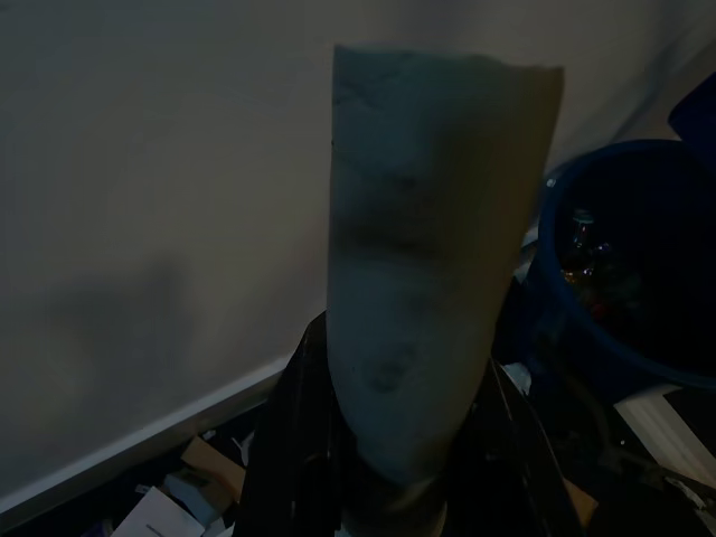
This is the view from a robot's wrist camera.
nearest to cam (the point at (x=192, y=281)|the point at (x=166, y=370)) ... point at (x=192, y=281)
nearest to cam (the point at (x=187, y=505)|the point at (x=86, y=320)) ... point at (x=86, y=320)
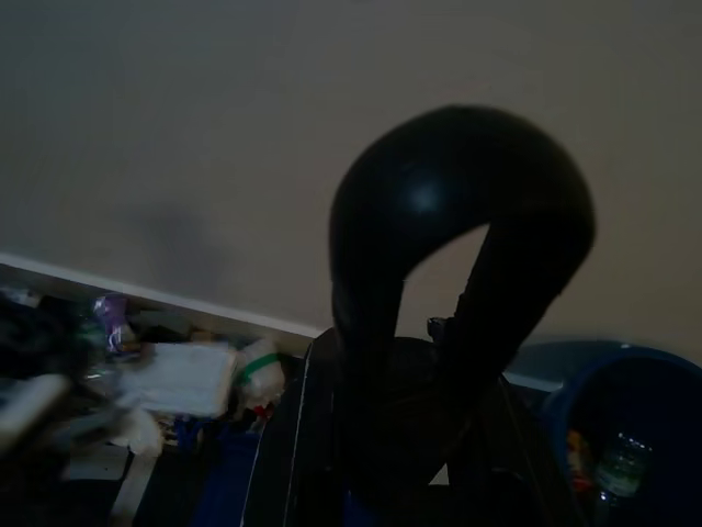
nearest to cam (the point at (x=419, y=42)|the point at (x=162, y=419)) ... point at (x=419, y=42)
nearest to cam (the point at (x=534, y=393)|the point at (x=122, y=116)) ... point at (x=122, y=116)
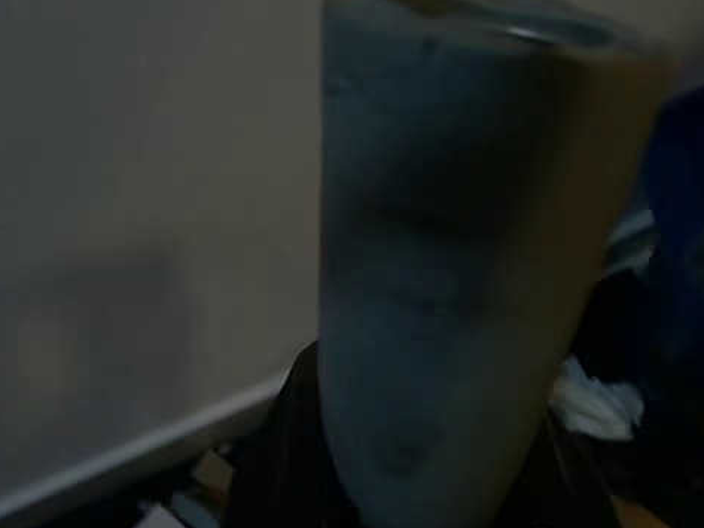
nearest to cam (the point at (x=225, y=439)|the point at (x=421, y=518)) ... point at (x=421, y=518)
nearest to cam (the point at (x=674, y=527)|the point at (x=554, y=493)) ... point at (x=554, y=493)
